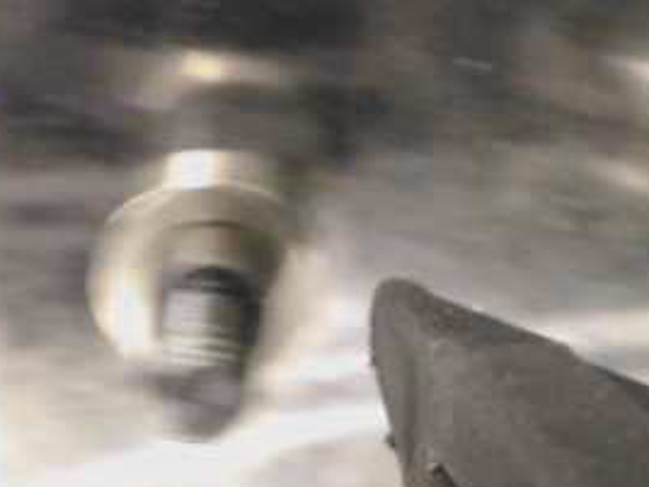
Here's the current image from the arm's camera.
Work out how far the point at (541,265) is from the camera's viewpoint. 206 millimetres
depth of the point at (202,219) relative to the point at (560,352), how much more 53 millimetres
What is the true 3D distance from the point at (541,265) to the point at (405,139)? 25 millimetres
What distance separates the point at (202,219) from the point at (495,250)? 44 millimetres
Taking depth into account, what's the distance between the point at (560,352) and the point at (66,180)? 91 millimetres
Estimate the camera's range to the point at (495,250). 206 millimetres
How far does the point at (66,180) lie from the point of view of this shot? 201 millimetres
